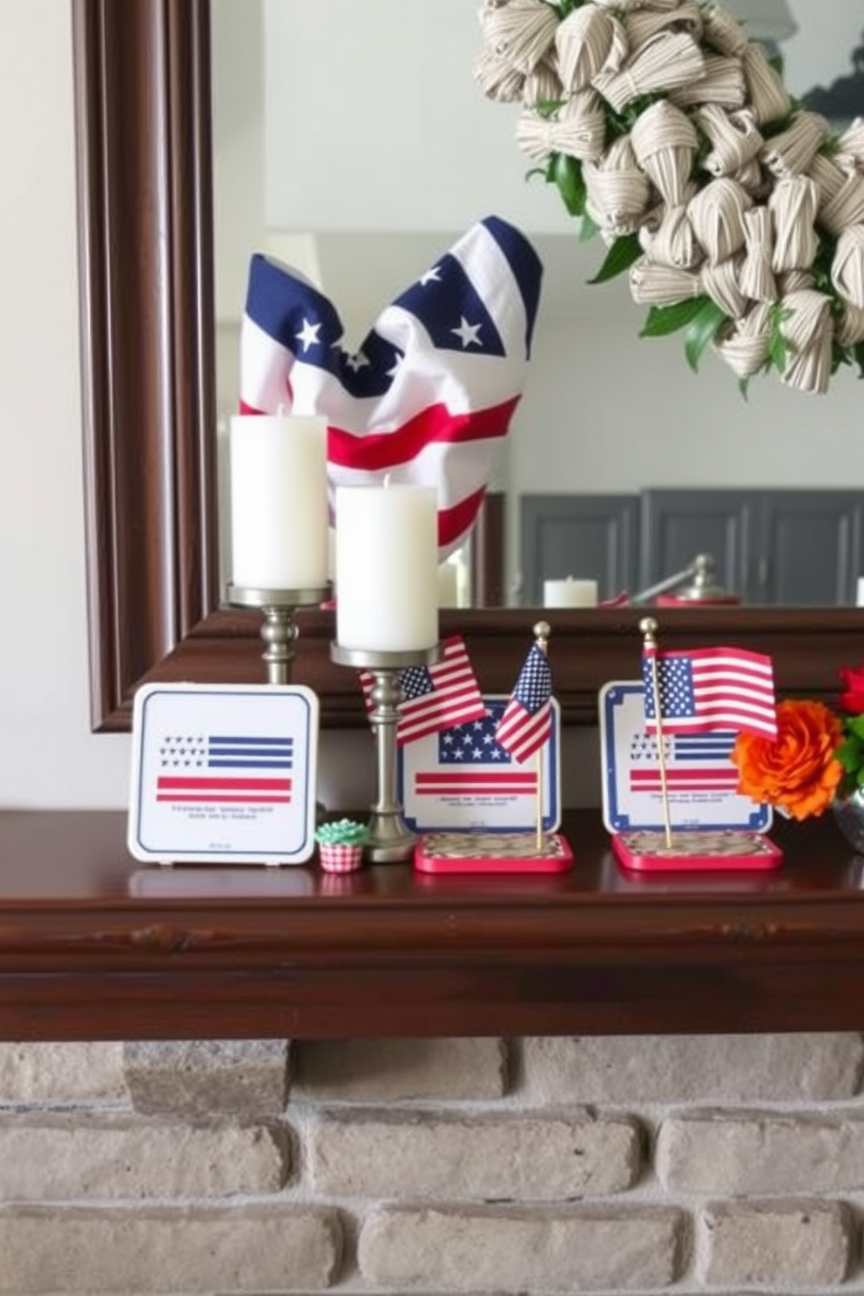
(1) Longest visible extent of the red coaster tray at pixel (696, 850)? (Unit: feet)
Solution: roughly 0.4 ft
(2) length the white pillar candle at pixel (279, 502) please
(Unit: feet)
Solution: roughly 0.4 ft
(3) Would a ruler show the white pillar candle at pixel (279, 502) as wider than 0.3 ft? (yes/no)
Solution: no
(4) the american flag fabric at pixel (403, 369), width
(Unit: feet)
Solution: roughly 0.7 ft
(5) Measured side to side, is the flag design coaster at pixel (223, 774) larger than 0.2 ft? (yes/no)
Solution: yes
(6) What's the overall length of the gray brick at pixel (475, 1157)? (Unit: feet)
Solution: roughly 0.8 ft
